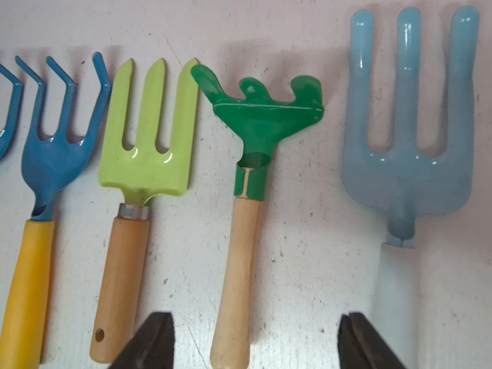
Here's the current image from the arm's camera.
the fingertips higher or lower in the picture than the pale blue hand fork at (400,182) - lower
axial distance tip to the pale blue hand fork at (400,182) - 8.1 centimeters
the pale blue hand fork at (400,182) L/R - right
